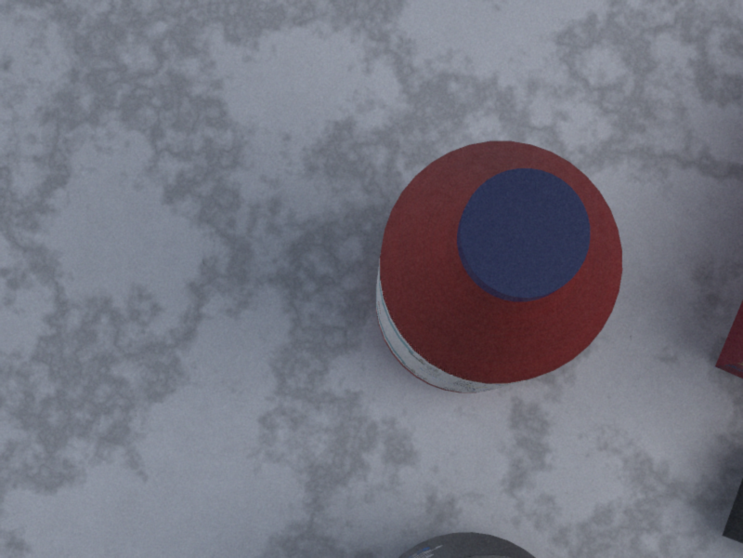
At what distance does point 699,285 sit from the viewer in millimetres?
578

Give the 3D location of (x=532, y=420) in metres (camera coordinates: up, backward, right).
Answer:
(-0.050, -0.573, 0.057)

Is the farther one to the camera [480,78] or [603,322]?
[480,78]

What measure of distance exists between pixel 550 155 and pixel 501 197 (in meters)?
0.06

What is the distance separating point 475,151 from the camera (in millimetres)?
430

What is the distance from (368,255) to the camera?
1.896 ft

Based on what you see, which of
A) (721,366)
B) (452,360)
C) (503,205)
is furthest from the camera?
(721,366)

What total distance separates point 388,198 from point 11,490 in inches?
6.65

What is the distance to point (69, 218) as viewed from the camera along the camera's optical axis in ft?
1.90

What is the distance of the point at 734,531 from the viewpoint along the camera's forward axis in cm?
55.4

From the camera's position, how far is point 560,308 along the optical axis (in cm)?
40.4

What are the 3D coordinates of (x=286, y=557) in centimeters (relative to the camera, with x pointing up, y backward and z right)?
(-9.8, -56.8, -3.0)

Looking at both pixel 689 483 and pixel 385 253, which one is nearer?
pixel 385 253

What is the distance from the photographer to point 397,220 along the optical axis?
429mm

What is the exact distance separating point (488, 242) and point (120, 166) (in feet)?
0.79

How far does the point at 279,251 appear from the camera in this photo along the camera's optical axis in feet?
1.90

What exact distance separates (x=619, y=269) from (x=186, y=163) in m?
0.20
